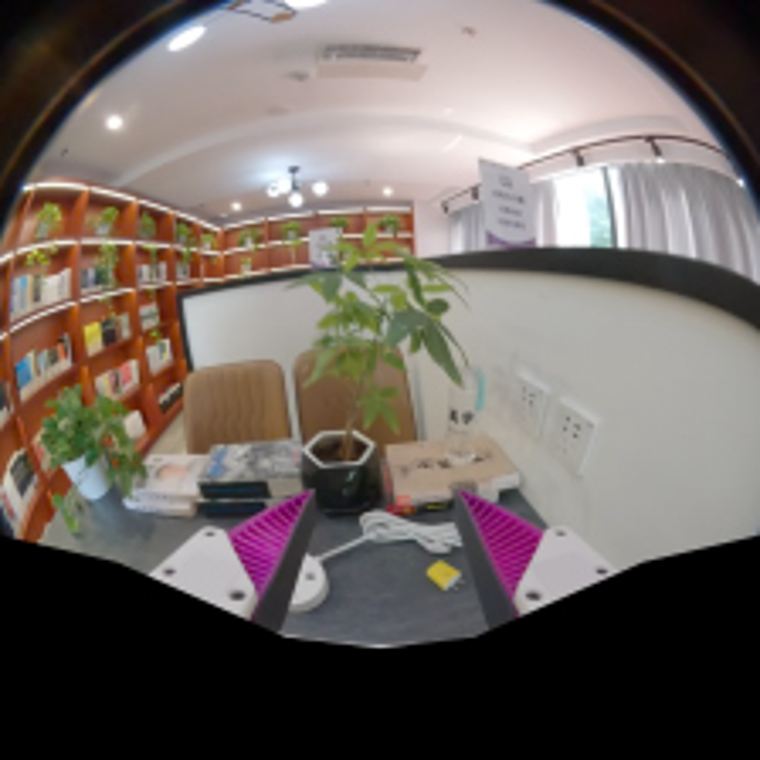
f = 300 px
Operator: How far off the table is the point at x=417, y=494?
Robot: 4.6cm.
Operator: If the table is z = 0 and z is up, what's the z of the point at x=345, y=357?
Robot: 27.0cm.
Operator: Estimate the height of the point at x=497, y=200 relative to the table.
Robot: 55.5cm.
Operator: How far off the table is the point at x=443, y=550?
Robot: 1.6cm.
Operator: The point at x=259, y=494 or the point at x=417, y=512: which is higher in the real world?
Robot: The point at x=259, y=494.
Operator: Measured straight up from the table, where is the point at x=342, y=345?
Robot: 29.1cm.
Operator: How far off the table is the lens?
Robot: 40.0cm.
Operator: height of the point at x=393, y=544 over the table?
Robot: 0.0cm.
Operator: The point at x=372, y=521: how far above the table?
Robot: 2.8cm.
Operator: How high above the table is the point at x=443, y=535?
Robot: 3.6cm.
